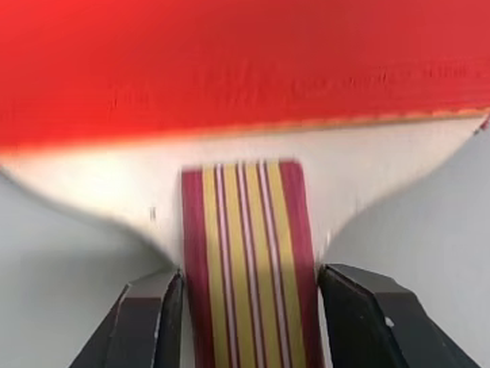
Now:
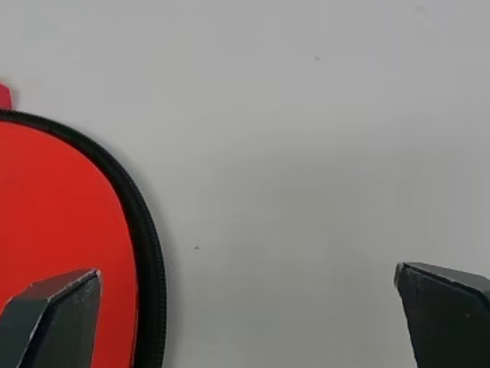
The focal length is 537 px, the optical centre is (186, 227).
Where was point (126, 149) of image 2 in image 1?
out of view
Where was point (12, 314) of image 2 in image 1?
on the gripper
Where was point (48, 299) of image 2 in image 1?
on the gripper
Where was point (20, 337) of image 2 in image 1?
on the gripper
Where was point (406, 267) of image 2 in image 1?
on the gripper
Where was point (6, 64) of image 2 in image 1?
out of view
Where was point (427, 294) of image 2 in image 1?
on the gripper
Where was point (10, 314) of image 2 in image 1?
on the gripper
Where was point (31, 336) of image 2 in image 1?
on the gripper
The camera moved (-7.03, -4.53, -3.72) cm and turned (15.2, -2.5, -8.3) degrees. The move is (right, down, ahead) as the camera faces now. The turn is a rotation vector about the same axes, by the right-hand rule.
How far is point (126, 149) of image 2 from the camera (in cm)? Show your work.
In image 1: out of view, so can't triangulate
Depth ≈ 22.0 cm
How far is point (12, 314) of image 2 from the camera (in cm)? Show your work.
In image 1: it moves with the camera, so can't triangulate
Depth ≈ 7.4 cm
